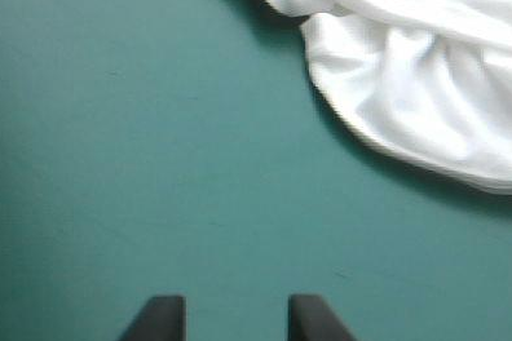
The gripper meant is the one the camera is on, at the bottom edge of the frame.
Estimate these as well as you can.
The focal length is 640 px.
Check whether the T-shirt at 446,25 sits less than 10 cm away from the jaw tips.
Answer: no
